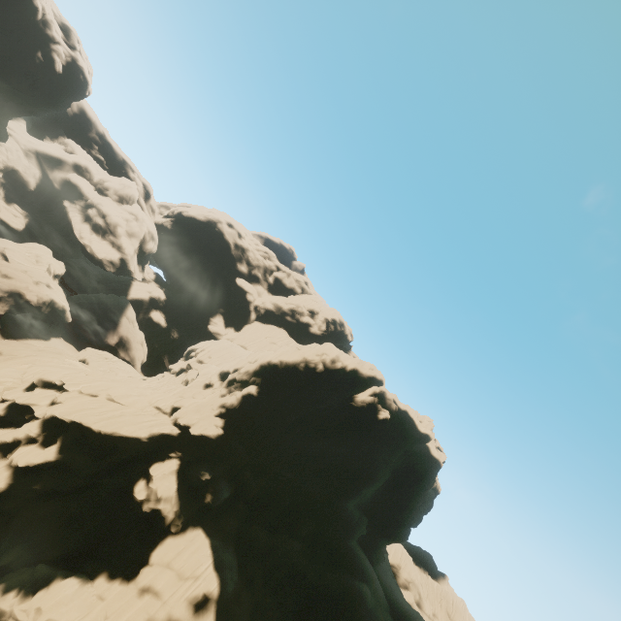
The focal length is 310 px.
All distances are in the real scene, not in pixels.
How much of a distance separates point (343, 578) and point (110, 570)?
947 inches

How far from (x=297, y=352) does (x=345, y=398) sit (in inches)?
317

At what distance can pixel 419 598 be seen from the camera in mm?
79688

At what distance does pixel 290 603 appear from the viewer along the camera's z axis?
31.3 metres

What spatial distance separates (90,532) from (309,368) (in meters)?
24.7

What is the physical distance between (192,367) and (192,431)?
73.2 feet

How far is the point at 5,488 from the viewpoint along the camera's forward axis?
80.6ft

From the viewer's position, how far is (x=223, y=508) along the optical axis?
32.8 meters

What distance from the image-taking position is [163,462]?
30.5m

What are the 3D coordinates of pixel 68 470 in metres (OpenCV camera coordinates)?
(-20.75, 13.68, 26.61)

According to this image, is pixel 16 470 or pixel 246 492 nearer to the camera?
pixel 16 470

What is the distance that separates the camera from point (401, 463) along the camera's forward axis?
142 feet

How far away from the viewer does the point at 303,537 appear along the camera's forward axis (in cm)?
3672

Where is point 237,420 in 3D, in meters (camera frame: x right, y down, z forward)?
(-8.46, 12.72, 35.88)

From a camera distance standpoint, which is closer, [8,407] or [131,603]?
[131,603]

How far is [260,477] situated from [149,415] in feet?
47.5

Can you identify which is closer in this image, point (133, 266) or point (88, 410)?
point (88, 410)

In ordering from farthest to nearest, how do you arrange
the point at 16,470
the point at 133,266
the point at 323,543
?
the point at 133,266, the point at 323,543, the point at 16,470

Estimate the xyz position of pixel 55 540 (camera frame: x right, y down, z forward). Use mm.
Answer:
(-20751, 18775, 25297)

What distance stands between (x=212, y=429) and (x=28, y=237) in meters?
67.7

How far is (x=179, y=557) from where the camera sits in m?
26.3

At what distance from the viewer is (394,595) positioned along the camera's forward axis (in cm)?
4094

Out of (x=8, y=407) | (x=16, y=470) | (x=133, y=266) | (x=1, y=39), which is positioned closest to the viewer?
(x=16, y=470)
